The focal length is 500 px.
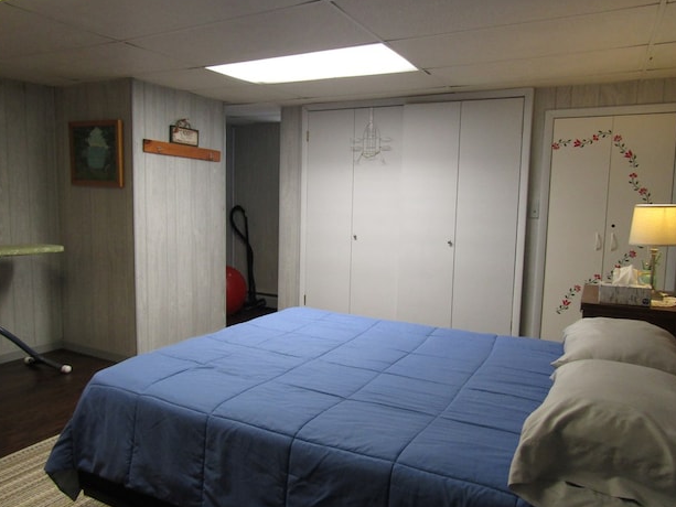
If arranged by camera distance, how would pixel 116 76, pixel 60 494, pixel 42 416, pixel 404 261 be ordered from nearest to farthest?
pixel 60 494
pixel 42 416
pixel 116 76
pixel 404 261

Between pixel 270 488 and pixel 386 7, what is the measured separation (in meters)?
2.10

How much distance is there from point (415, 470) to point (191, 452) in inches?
33.0

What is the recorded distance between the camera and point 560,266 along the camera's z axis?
13.4 ft

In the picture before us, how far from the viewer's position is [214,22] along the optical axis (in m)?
2.62

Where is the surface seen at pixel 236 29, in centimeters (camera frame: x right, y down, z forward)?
(-55, -122, 272)

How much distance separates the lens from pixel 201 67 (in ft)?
11.7

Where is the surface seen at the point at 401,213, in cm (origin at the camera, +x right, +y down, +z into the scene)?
(59, -37, 461)

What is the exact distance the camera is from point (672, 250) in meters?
3.77

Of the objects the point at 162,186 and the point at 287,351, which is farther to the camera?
the point at 162,186

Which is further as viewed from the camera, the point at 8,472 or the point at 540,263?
the point at 540,263

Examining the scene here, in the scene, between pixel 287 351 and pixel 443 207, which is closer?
pixel 287 351

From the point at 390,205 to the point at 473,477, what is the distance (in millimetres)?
3449

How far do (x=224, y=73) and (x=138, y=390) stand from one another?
2.58 m

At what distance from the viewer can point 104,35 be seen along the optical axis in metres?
2.89

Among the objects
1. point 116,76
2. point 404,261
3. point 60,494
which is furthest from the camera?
point 404,261

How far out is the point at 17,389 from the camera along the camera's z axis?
3.64m

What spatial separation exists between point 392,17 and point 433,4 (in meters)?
0.25

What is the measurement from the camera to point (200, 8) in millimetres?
2423

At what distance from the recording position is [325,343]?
8.80ft

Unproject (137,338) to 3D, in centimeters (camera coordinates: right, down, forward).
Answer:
(-165, 70, 414)

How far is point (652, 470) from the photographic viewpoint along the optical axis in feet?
4.18

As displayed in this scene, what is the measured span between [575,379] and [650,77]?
3.06 metres
